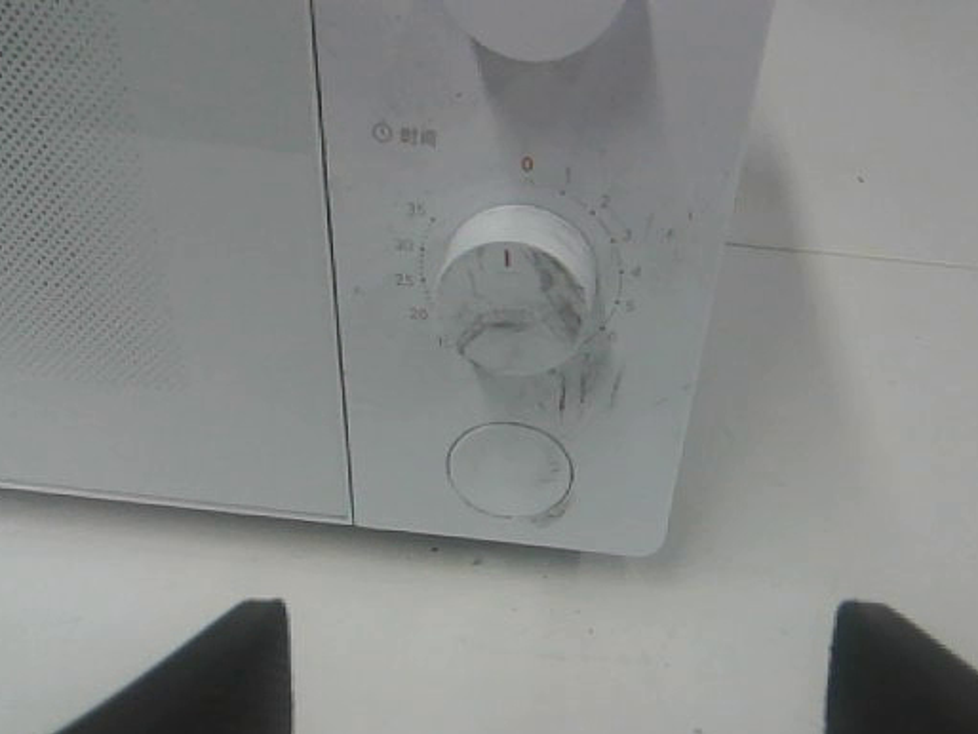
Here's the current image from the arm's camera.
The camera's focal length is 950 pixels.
nearer to lens (the timer knob / the round button) = timer knob
gripper opening for the round button (centimeters) = 3.5
